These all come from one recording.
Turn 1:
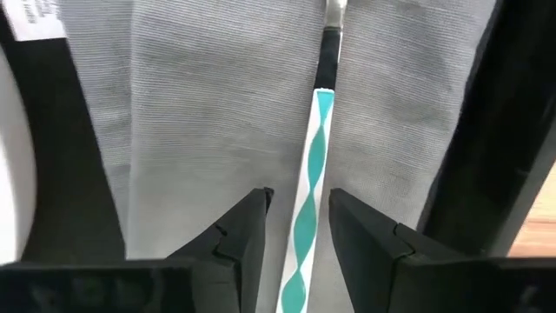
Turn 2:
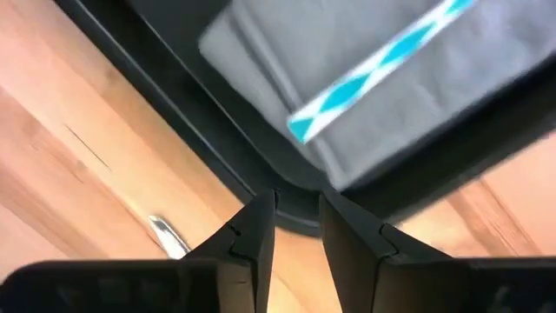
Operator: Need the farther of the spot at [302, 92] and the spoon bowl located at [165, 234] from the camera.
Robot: the spoon bowl located at [165, 234]
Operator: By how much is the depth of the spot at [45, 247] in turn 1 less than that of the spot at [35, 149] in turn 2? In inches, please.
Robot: 2.5 in
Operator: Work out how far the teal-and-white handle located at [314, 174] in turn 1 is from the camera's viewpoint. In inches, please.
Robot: 4.1 in
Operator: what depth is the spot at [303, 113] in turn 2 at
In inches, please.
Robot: 5.9 in
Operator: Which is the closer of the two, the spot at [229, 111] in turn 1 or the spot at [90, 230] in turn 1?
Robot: the spot at [229, 111] in turn 1
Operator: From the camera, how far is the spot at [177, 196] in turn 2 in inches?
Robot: 7.5 in
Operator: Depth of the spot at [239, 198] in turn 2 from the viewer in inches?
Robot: 6.6 in
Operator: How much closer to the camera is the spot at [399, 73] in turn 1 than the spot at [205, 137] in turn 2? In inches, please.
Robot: 2.6 in
